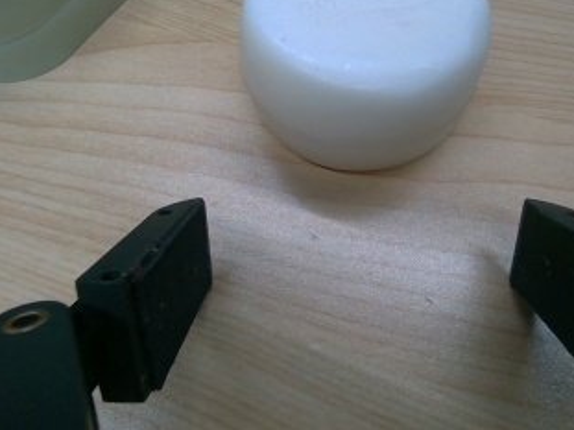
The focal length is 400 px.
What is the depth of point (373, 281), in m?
0.103
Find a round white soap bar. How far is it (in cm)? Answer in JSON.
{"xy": [364, 56], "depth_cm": 8.9}
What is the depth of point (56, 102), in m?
0.130
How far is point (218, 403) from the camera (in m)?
0.090
